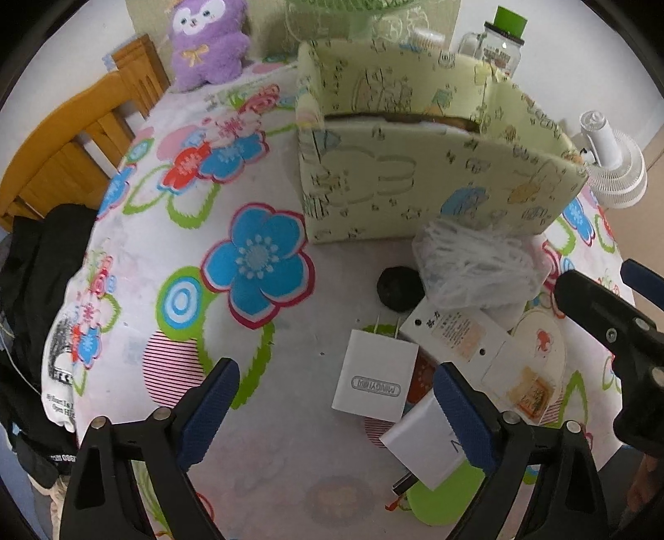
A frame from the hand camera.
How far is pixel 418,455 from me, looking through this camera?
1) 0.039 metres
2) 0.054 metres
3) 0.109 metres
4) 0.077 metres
3) 0.109 metres
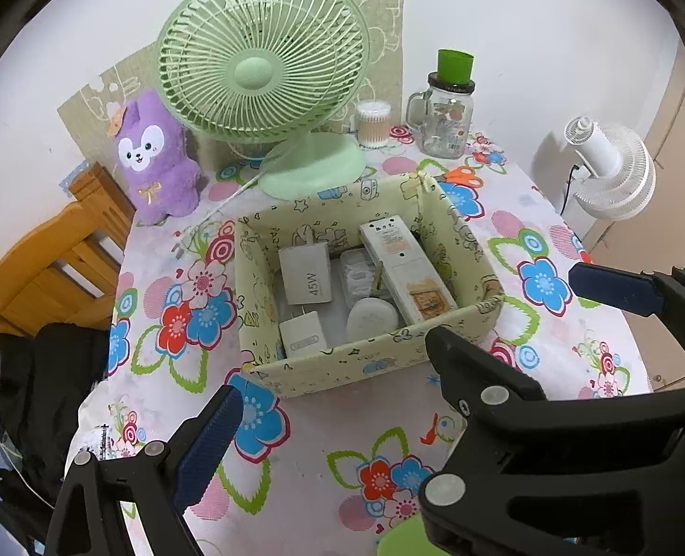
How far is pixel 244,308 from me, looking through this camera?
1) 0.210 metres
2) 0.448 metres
1) 0.210 metres
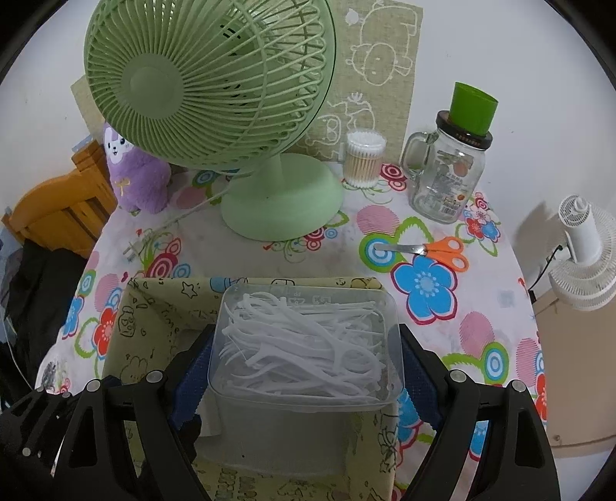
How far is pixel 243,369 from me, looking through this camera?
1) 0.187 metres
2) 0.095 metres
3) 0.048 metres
2) 0.095 metres
